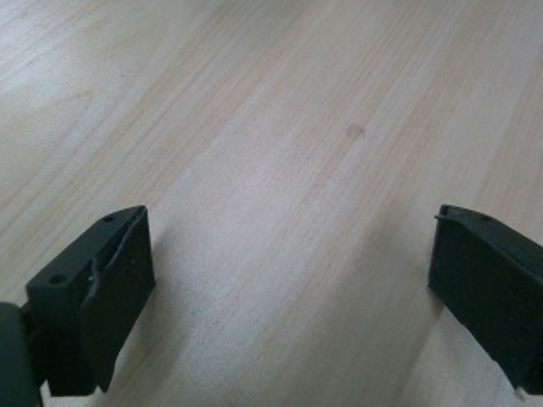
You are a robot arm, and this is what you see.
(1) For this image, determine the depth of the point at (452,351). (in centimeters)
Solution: It's roughly 10.1 cm from the lens.
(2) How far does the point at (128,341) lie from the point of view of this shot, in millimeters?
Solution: 98 mm or so.
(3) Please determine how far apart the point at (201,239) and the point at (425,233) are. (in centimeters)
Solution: It's about 6.8 cm.
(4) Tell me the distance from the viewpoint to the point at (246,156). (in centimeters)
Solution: Approximately 12.2 cm.
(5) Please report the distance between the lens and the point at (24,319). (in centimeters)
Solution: It's about 5.9 cm away.
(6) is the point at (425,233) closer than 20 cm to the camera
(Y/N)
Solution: Y
